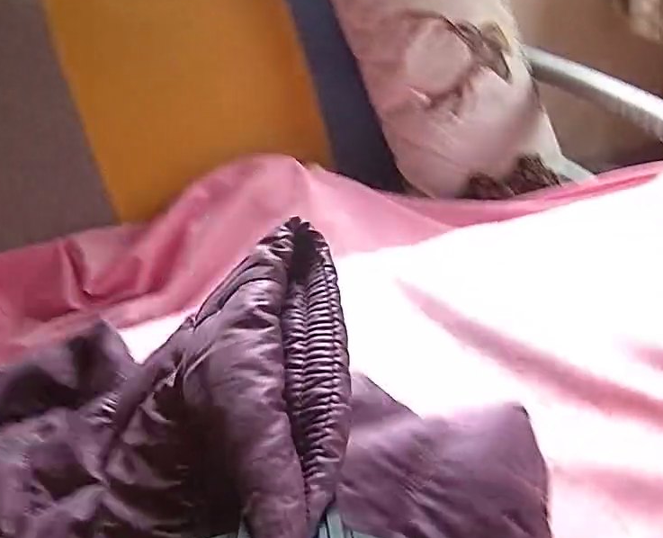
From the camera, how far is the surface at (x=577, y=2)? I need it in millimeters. 1280 mm
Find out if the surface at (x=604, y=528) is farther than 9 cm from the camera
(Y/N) Y
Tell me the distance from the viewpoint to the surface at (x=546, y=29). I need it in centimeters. 129.1 cm
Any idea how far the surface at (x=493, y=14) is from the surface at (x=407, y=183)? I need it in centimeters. 33.8 cm
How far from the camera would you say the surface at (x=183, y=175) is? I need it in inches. 35.9 in
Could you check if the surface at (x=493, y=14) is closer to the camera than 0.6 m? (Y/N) N
